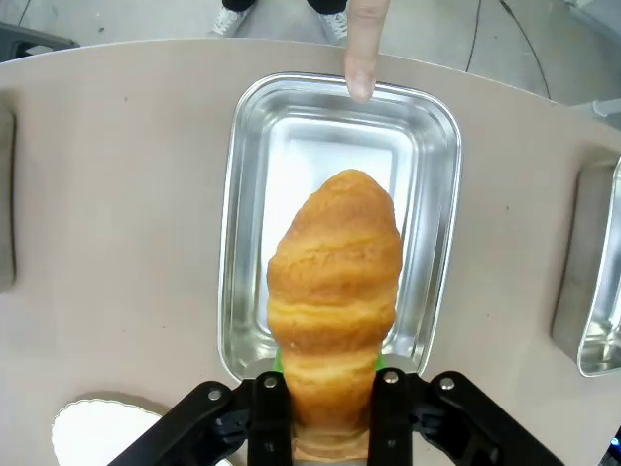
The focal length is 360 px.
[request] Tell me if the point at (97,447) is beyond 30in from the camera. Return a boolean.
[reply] false
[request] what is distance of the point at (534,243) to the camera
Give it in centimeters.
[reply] The camera is 25.1cm from the point at (534,243).
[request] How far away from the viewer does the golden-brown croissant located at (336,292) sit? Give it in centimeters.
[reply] Close to 9.9cm.
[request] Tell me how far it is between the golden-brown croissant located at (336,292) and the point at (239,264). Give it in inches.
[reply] I'd say 5.1in.
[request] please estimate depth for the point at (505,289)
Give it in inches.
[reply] The camera is 10.1in from the point at (505,289).
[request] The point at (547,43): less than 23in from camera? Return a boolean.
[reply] false
